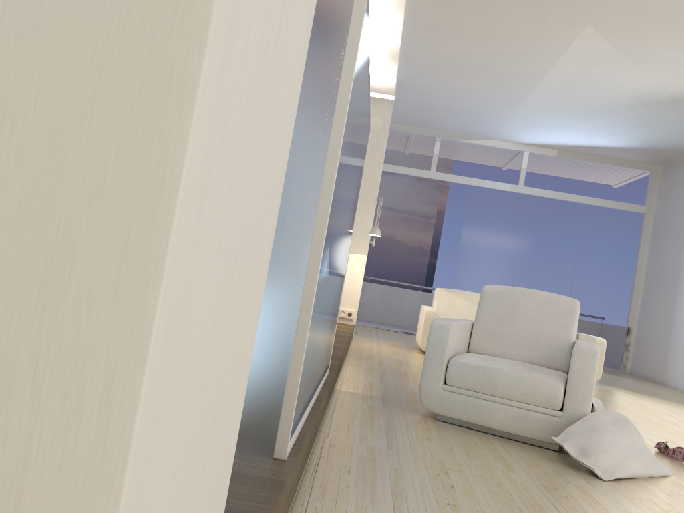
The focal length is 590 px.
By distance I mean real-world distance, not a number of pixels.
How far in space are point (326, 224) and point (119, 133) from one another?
4.36 ft

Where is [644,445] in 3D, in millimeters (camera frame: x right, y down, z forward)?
(1554, 974, 3046)

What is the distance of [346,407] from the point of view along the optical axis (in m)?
3.33

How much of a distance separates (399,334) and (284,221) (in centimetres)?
816

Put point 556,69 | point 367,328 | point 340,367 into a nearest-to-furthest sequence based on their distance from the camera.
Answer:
point 340,367
point 556,69
point 367,328

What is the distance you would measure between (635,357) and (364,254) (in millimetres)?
5335

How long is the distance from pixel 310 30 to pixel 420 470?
2025 millimetres

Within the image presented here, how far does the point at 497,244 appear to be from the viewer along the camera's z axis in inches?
404

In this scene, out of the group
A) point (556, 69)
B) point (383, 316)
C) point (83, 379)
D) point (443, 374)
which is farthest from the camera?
point (383, 316)

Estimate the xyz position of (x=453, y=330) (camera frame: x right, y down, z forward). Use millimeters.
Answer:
(645, 432, 3433)

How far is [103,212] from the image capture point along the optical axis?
368 mm

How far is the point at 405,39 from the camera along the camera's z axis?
6.87 metres

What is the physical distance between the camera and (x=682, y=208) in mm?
9163

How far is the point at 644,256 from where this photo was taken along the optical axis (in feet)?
33.1

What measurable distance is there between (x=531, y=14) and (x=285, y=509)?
18.2 ft

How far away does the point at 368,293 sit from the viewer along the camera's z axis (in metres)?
11.4

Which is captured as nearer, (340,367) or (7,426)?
(7,426)

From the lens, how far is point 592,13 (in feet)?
18.3

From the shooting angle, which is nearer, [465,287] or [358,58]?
[358,58]

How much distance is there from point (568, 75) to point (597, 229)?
12.8ft

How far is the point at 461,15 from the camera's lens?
6.04 meters

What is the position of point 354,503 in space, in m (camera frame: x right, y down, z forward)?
(0.04, 0.79, 1.88)

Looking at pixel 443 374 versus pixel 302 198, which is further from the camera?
pixel 443 374
